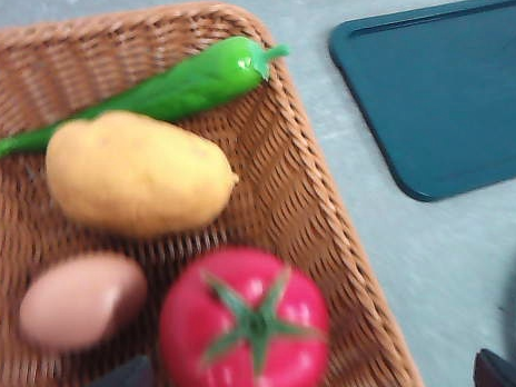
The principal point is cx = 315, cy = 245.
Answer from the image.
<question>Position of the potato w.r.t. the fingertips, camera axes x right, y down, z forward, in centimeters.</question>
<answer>-8.9, -6.5, 13.0</answer>
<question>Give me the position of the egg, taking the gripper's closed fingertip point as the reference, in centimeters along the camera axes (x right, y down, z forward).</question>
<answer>-11.3, -0.4, 12.1</answer>
